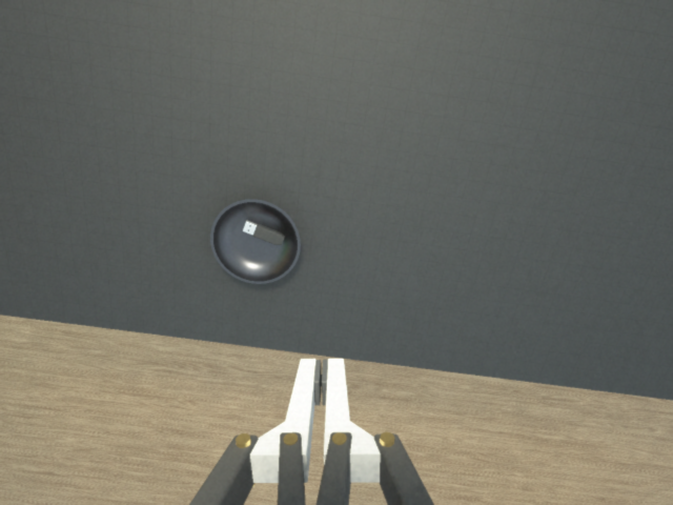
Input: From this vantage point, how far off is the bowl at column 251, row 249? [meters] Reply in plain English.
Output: That's 0.450 metres.
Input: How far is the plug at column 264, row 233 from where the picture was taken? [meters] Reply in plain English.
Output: The depth is 0.431 metres.
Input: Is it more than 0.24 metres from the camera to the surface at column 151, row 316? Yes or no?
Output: Yes.
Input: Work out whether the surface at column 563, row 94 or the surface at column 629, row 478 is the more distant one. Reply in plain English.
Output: The surface at column 629, row 478 is more distant.
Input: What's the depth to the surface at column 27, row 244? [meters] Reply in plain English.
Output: 0.458 metres from the camera.
